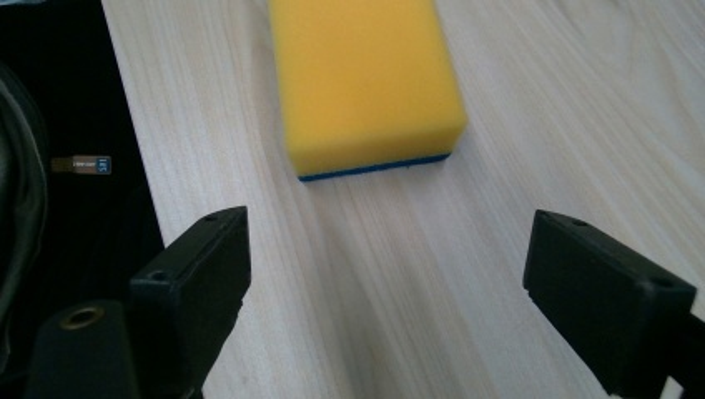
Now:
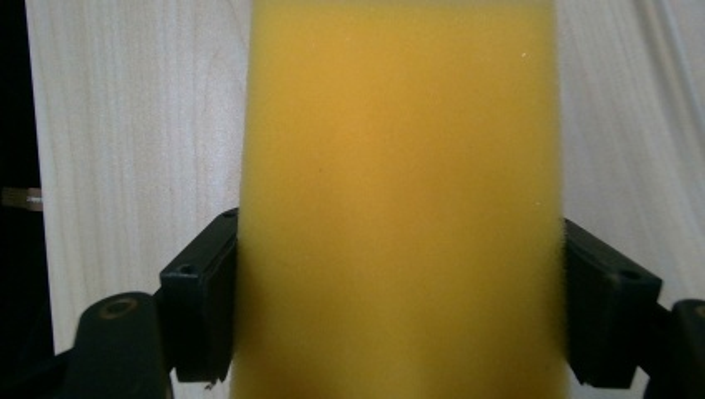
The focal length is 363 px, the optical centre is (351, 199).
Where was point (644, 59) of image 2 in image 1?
out of view
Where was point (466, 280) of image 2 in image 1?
out of view
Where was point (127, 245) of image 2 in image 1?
[188, 101]
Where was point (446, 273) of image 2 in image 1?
out of view
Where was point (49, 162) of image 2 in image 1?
[124, 62]
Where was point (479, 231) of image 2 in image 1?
out of view
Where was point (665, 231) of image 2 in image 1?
[537, 31]
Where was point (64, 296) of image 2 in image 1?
[147, 140]
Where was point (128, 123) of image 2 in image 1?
[177, 31]
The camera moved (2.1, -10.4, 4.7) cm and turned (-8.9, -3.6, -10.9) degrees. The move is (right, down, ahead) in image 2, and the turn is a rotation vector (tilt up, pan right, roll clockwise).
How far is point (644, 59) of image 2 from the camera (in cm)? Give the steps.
Match in image 1: out of view, so can't triangulate
Depth by eye ≈ 12.5 cm
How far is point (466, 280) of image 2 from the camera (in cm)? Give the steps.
Match in image 1: out of view, so can't triangulate
Depth by eye ≈ 6.2 cm
